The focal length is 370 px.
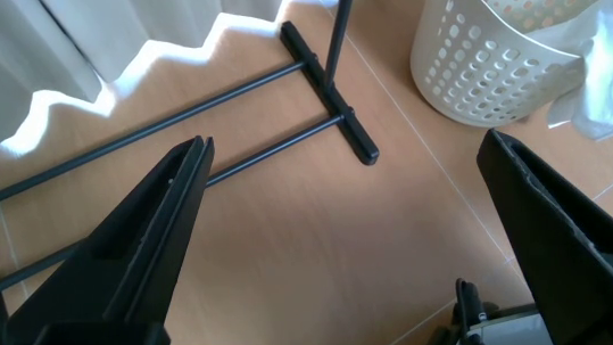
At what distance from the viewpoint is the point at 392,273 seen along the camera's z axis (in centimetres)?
75.1

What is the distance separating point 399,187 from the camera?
818mm

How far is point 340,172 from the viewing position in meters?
0.821

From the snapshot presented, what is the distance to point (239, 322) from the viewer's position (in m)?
0.703

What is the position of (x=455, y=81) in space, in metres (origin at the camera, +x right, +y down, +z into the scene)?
(0.304, -0.187, 0.754)

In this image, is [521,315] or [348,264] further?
[348,264]

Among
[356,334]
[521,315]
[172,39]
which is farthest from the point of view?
[172,39]

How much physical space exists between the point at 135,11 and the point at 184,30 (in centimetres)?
10.2

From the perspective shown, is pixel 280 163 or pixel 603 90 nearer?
pixel 603 90

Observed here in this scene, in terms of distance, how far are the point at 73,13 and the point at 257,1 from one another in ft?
1.277

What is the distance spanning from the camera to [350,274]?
745 mm

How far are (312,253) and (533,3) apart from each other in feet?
2.573

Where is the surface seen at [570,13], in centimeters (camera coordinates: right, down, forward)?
(59.8, -36.1, 82.0)

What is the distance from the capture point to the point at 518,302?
2.436 feet

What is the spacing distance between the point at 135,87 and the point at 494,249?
2.841ft

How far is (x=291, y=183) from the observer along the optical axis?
80.5cm

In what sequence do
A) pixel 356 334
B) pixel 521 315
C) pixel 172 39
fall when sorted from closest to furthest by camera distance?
pixel 521 315, pixel 356 334, pixel 172 39

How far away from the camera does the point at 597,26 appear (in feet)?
1.841

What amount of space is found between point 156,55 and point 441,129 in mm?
700

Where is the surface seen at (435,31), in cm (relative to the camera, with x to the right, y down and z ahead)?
(25.3, -27.9, 72.6)

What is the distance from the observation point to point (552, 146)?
2.892 feet

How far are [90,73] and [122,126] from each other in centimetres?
12.4

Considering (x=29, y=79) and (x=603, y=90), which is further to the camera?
(x=29, y=79)
